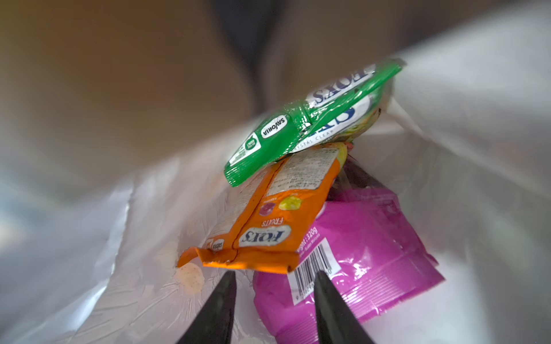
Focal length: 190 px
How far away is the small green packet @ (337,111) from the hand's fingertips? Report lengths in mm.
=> 117 mm
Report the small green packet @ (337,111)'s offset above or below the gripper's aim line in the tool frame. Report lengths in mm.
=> 59 mm up
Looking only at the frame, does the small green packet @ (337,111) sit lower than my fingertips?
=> no
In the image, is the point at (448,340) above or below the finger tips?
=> below
